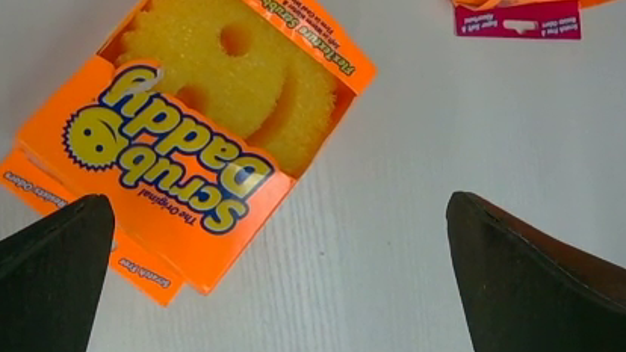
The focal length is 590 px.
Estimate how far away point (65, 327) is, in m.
0.119
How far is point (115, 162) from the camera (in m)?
0.240
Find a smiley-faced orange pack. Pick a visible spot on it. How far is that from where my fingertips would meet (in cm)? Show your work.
Where the fingertips would meet: at (277, 210), depth ≈ 14.9 cm
Smiley-faced orange pack: at (197, 117), depth ≈ 25.5 cm
Ahead = object depth - fingertip depth = 25.5 - 14.9 = 10.6 cm
Right of the fingertips ≈ -3.4 cm
Down from the fingertips ≈ -2.6 cm
Straight-line distance = √(ahead² + right² + down²) = √(10.6² + (-3.4)² + (-2.6)²) = 11.4 cm
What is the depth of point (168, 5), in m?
0.254
